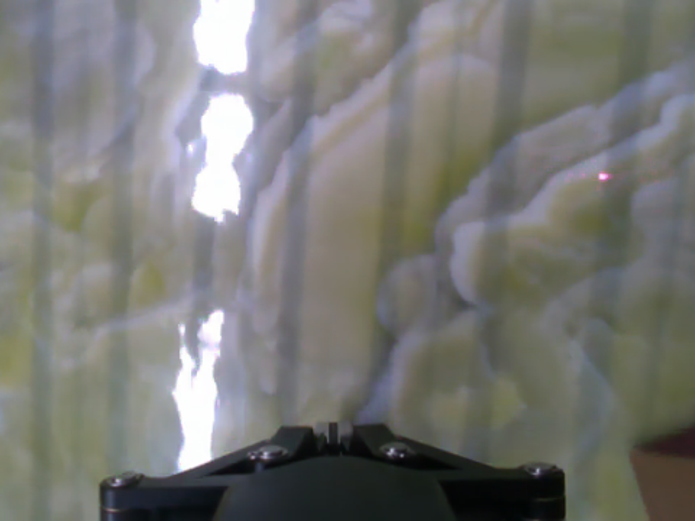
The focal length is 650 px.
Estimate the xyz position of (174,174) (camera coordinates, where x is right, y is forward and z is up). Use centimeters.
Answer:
(-7.5, 28.2, 3.7)

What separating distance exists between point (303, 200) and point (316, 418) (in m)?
0.094

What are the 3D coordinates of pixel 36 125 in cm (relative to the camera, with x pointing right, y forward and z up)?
(-14.0, 29.6, 6.1)

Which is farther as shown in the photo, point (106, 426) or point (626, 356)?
point (106, 426)

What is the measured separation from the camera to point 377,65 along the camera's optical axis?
0.252m

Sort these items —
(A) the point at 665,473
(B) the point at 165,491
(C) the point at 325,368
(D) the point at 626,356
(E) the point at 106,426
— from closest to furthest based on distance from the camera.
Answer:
(B) the point at 165,491, (A) the point at 665,473, (D) the point at 626,356, (C) the point at 325,368, (E) the point at 106,426

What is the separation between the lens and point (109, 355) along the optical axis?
30.4cm

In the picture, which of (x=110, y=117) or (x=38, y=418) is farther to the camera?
(x=38, y=418)

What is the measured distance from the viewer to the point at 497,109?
0.242m

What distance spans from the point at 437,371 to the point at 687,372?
0.090 metres

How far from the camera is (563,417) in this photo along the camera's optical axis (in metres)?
0.252

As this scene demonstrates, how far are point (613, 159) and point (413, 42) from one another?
0.085m

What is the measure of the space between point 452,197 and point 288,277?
76mm

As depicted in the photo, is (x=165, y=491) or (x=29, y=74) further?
(x=29, y=74)

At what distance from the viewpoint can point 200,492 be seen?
0.112m

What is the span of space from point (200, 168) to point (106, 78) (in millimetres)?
58

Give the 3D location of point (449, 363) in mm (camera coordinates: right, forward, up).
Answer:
(41, 261, -41)

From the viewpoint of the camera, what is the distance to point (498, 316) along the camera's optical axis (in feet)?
0.831

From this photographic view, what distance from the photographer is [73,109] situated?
0.952 feet

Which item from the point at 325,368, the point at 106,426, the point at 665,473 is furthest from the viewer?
the point at 106,426

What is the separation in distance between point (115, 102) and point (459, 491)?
0.235 metres

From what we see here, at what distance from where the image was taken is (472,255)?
25.2cm

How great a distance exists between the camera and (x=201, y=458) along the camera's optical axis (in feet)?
0.975
